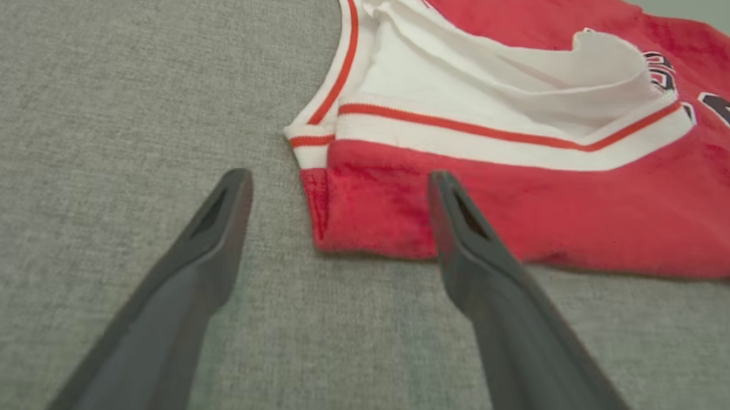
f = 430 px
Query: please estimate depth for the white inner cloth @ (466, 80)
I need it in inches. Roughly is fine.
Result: 7
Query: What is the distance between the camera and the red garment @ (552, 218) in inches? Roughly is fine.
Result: 6
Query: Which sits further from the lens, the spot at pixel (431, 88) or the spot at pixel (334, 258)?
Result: spot at pixel (431, 88)
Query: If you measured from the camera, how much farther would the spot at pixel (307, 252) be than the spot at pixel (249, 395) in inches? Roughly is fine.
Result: 1
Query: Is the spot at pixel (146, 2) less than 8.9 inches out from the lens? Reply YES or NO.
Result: YES
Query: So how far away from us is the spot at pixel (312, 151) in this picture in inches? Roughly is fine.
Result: 5
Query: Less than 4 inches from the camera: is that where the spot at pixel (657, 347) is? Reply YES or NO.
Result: NO
